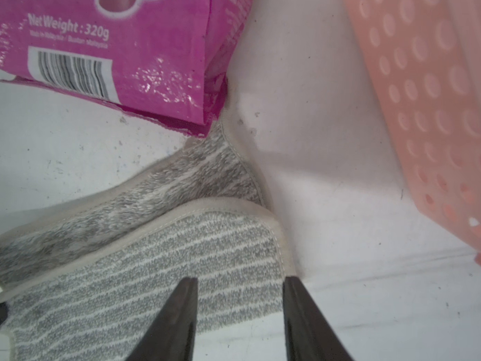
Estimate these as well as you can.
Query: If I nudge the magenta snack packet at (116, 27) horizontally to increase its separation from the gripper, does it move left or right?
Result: Left.
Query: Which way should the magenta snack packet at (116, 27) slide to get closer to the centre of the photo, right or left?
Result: Right.
